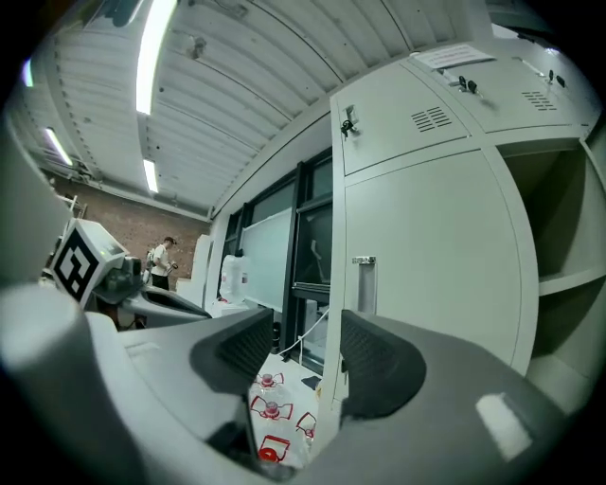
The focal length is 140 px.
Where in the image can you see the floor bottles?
(269, 409)

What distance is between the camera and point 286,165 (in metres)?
1.80

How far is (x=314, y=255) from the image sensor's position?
149.3cm

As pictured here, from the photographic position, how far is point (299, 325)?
1300mm

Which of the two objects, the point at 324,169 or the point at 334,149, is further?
the point at 324,169

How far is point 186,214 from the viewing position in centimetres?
330.8

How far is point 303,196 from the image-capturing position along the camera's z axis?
1.60m

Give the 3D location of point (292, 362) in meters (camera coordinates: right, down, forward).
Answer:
(-0.129, 1.117, 1.075)

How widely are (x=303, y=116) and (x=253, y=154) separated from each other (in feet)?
3.34

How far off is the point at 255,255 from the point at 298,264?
1.05m

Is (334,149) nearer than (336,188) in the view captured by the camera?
No

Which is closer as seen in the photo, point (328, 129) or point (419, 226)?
point (419, 226)

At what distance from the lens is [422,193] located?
17.5 centimetres

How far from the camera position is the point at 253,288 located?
1986mm

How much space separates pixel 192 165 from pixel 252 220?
1548 mm

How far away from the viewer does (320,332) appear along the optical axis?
48.23 inches

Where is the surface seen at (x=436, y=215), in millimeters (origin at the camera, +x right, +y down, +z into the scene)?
(182, -35, 157)

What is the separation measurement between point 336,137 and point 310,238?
1.20 metres
